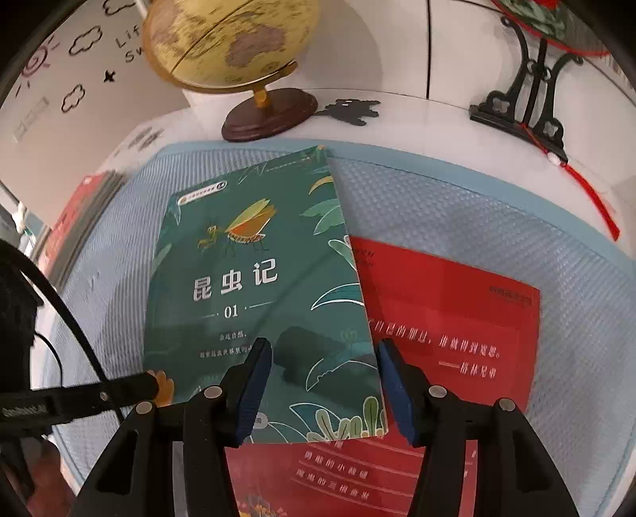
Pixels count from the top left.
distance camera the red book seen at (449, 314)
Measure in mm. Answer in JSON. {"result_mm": 125}
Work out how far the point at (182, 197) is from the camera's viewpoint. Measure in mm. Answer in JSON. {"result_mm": 213}
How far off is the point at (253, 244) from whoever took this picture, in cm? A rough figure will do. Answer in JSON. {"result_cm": 16}
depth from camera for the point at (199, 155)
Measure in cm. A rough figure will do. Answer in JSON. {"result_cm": 25}
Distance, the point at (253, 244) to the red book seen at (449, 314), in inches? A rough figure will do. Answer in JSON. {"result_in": 5}
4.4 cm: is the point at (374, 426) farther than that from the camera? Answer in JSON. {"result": true}
